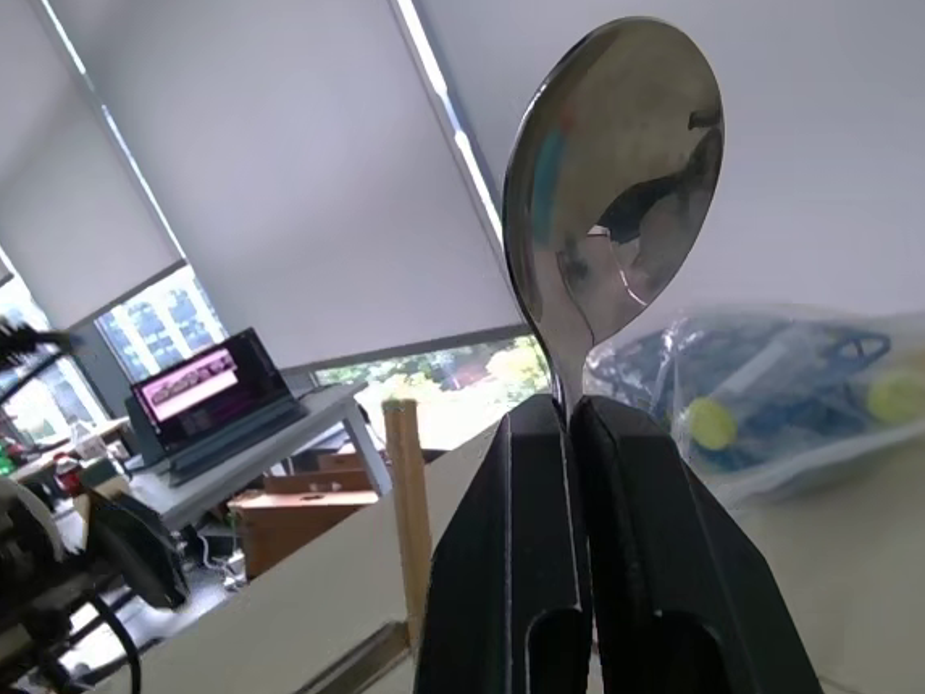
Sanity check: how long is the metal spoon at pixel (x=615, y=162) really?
5.4 centimeters

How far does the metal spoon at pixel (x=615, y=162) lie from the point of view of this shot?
10.5 centimeters

